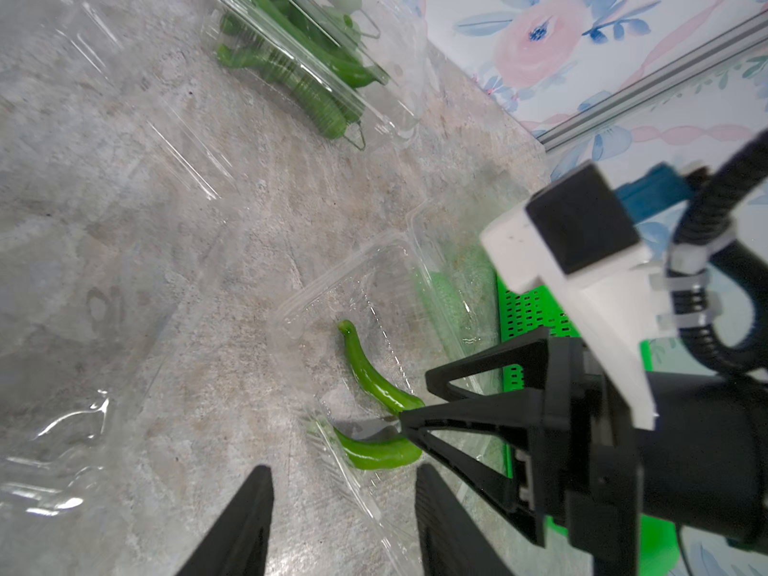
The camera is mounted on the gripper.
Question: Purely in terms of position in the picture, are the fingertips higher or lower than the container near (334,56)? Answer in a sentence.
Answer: The fingertips are lower in the picture.

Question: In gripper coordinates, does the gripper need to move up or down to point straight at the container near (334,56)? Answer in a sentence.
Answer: You'd move up.

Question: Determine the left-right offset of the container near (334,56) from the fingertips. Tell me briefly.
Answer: Roughly 0.8 centimetres left.

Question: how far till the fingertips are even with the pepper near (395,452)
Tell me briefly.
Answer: Roughly 9.4 centimetres.

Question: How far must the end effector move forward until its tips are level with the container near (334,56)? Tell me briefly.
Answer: 22.5 centimetres in the pointing direction.

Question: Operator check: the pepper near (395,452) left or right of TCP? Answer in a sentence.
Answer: The answer is right.

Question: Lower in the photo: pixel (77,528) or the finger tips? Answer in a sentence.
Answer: Pixel (77,528) is lower in the photo.

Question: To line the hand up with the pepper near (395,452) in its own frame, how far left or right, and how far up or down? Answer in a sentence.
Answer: Move 3.6 centimetres right and 11.0 centimetres down.

